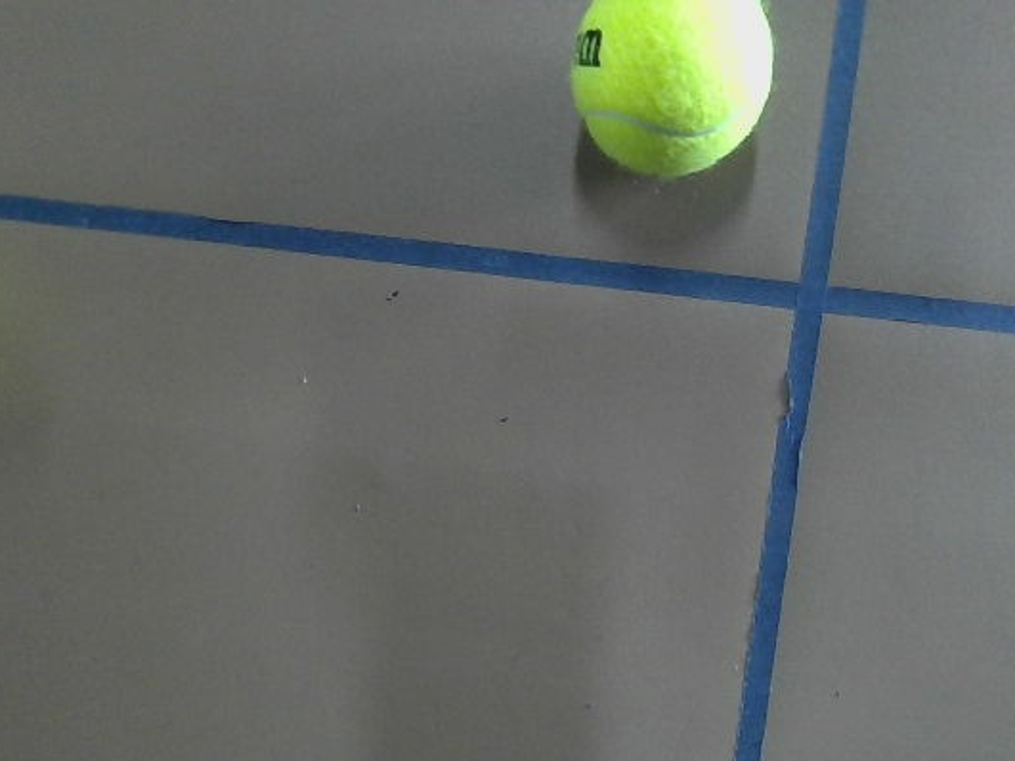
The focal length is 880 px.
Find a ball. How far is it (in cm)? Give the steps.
Pixel: (669, 75)
Edge pixels: (572, 88), (769, 88)
Size in the image = 769 − 572 = 197 px
True size ≈ 6.4 cm
Depth = focal length × true size / size in the image = 880 × 6.4 / 197 = 28.6 cm
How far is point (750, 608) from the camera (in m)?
0.337
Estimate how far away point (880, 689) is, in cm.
33.4
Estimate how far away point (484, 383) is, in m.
0.343
